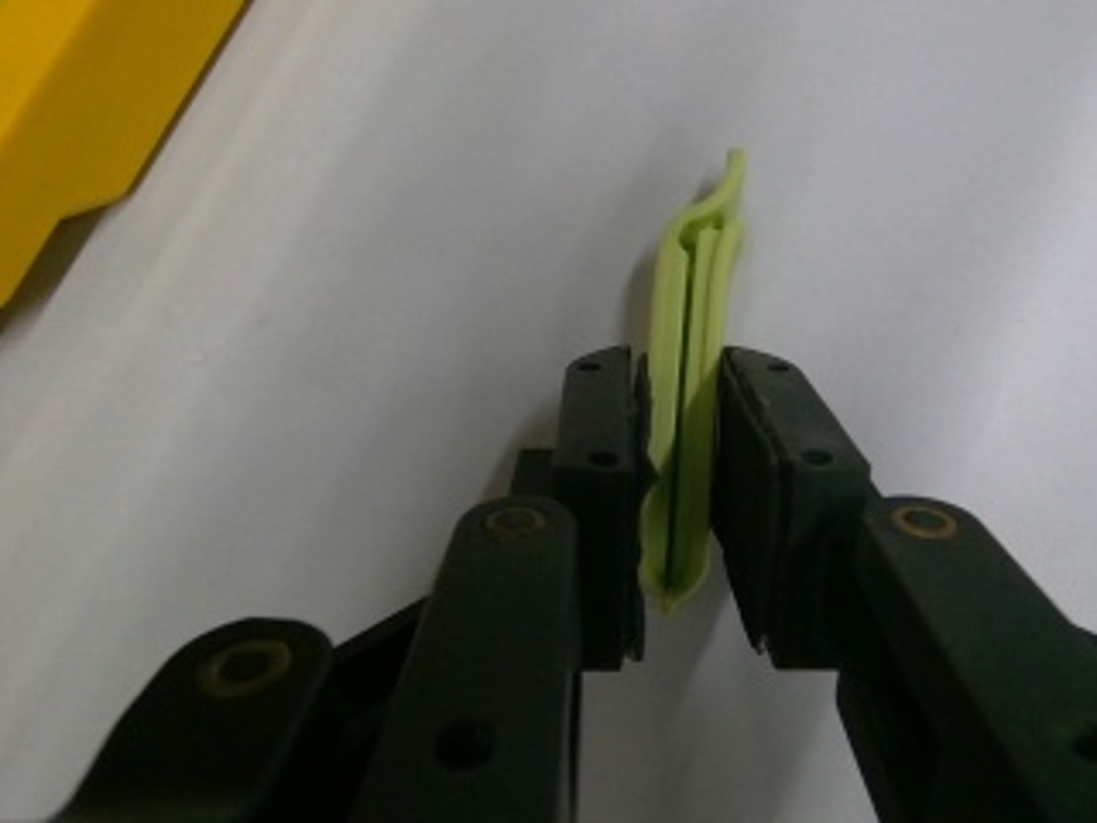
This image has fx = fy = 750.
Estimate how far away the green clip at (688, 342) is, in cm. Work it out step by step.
Physical size: about 5.5 cm
Endpoints: (662, 604), (703, 198)
Size in the image = sqrt((703 - 662)^2 + (604 - 198)^2) = 408 px
Distance = focal length * physical size / size in the image = 750 * 5.5 / 408 = 10.1 cm
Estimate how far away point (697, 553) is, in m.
0.097
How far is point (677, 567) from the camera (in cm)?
9.8
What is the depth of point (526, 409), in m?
0.118
